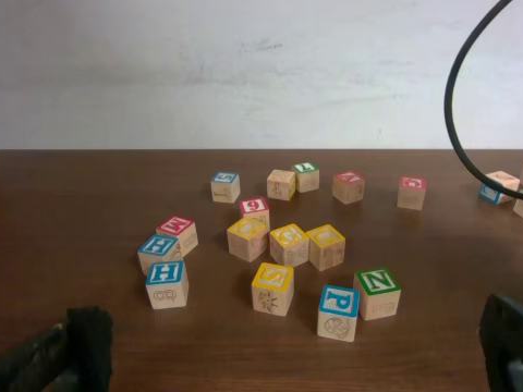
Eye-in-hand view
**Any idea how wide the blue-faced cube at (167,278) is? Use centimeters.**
About 3.4 cm across.

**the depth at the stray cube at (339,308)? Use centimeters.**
Around 27.7 cm.

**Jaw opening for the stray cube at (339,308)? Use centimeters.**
2.8 cm

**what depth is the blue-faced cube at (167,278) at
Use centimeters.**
30.6 cm.

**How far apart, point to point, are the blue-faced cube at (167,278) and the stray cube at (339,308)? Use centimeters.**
The distance is about 14.8 cm.

